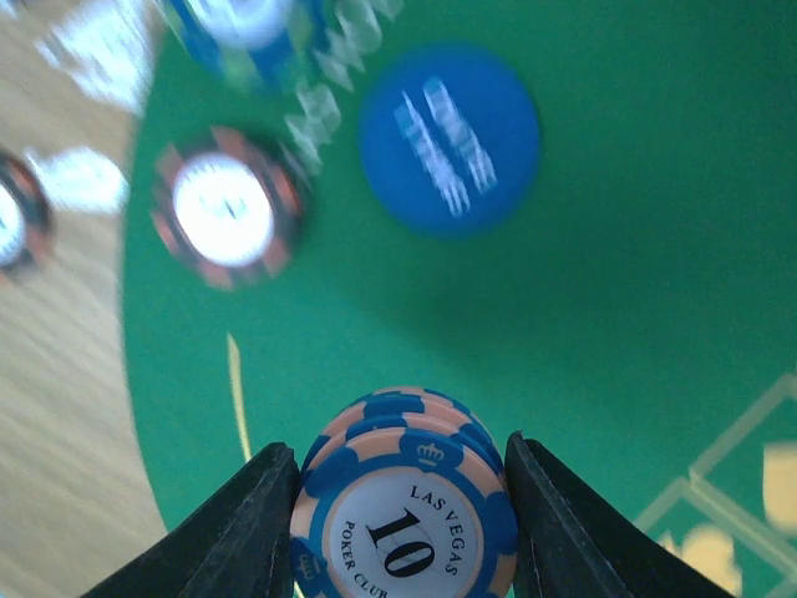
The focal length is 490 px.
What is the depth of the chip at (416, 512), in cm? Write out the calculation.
Real size ≈ 3.7 cm
Edges: (293, 513), (512, 512)
Apparent size = √((512 - 293)² + (513 - 512)²) = 219 px
Distance from the camera = focal length × real size / apparent size = 490 × 3.7 / 219 = 8.3 cm
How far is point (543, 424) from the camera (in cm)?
15.4
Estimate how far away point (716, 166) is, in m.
0.14
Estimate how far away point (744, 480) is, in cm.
15.6
